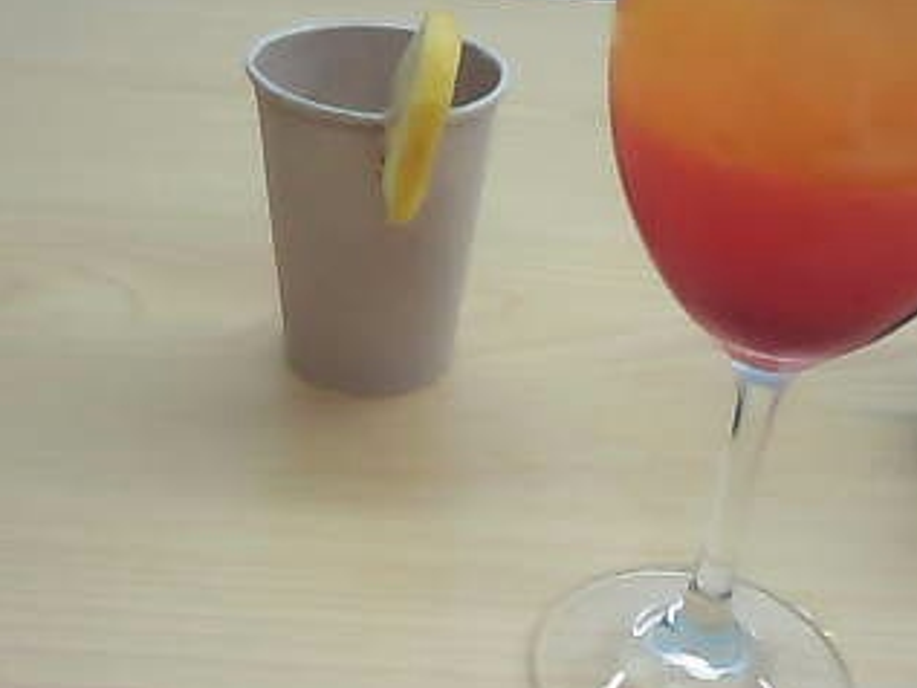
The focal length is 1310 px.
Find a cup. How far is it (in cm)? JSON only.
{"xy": [368, 218], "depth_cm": 35.1}
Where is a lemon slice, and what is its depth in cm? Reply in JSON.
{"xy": [423, 114], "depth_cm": 30.9}
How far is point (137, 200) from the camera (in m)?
0.491
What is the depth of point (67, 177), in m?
0.503
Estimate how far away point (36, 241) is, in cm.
45.8
